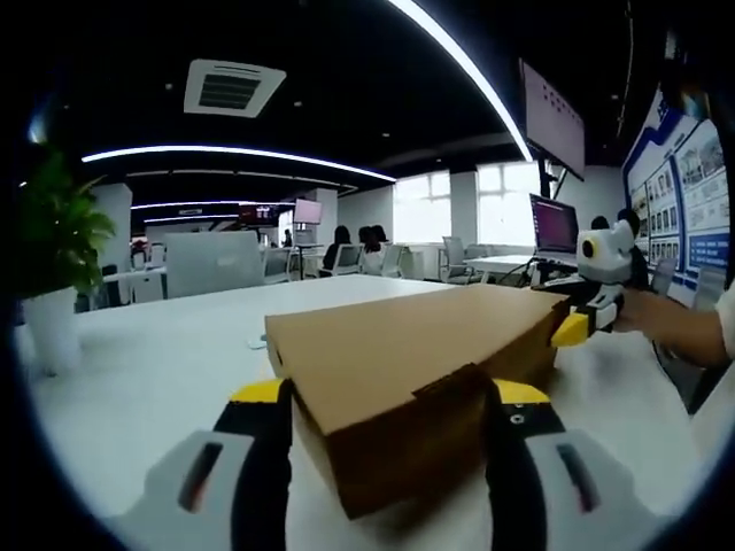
1. From the camera's point of view, is the spot at x=195, y=272 or the spot at x=301, y=414 farther away?
The spot at x=195, y=272 is the more distant one.
2. Could you figure out which of the spot at x=453, y=251 and the spot at x=202, y=225 is farther away?
The spot at x=202, y=225 is more distant.
3. Need the camera-distance difference: the spot at x=494, y=251 minus the spot at x=355, y=255.
It's 1.40 m farther away.
